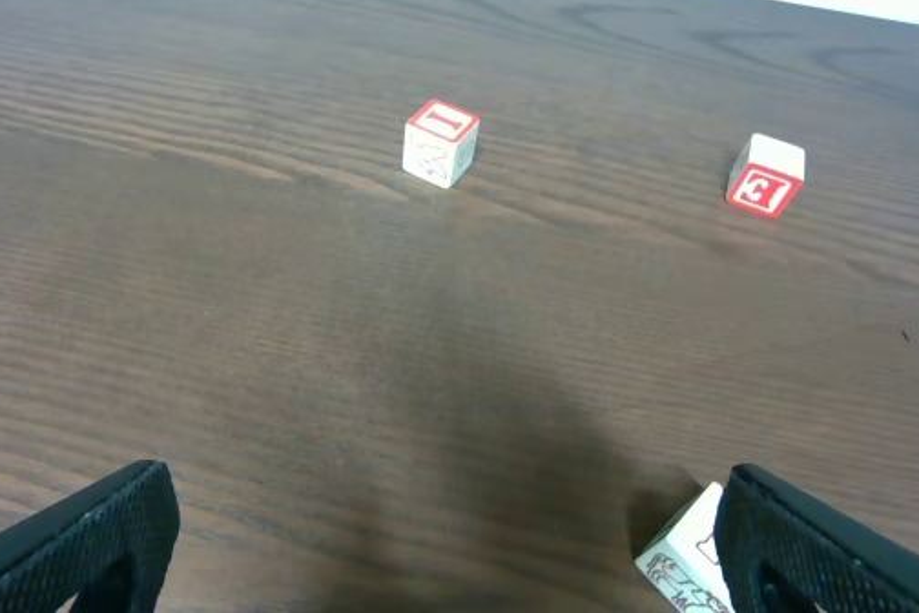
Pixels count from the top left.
the red-marked block at (766, 174) left/right from fingers:
Right by 175 mm.
the red-marked block at (766, 174) forward separation from fingertips along the approach axis:
241 mm.
